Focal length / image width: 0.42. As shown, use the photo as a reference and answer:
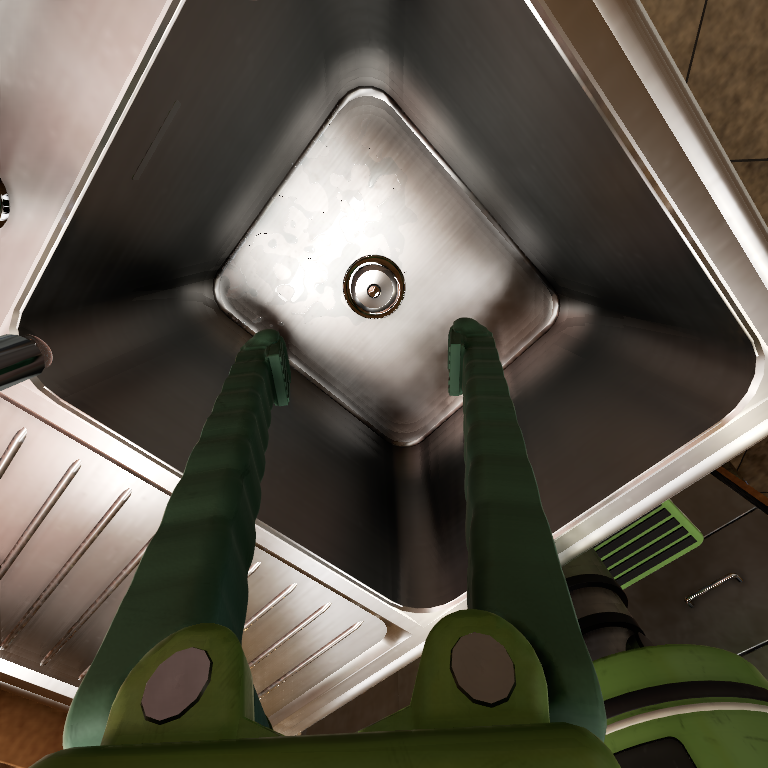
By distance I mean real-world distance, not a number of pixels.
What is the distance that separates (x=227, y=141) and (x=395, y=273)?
257 millimetres

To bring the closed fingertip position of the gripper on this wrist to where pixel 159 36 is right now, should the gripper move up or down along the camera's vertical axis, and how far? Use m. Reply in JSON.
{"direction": "up", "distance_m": 0.160}

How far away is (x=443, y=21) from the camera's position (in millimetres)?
238

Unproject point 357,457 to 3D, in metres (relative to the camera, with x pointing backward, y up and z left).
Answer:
(-0.505, -0.107, 0.039)

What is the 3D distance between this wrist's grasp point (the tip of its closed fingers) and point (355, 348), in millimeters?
314

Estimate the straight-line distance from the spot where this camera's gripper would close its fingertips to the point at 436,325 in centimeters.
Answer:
31.8

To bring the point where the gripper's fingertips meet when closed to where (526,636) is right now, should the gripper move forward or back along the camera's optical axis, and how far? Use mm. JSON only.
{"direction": "back", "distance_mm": 174}

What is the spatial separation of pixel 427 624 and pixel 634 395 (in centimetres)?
32.3

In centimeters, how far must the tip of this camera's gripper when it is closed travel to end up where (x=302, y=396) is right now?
30.3

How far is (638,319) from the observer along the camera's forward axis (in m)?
0.36

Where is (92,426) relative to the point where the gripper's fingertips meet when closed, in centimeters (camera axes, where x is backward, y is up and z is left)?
(-3.8, -5.3, 21.6)

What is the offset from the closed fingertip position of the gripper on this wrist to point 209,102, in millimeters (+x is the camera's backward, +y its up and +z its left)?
(-9, 176, 111)

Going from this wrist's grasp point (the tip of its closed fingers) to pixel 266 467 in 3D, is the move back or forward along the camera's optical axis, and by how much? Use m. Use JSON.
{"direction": "forward", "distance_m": 0.133}

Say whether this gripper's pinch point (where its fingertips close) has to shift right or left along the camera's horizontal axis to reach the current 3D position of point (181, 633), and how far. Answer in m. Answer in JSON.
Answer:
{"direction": "left", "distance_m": 0.023}

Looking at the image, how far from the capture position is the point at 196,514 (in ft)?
0.29

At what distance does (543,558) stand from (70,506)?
400mm

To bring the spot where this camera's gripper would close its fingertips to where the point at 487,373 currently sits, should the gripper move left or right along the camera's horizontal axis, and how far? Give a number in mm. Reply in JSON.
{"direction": "right", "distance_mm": 58}

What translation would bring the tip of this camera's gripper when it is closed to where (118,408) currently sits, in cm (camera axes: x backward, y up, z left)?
(-5.9, -4.1, 21.3)

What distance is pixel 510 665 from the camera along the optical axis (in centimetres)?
5.1

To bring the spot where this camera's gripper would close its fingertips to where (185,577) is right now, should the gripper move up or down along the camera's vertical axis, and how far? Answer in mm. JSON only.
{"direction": "down", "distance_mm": 60}
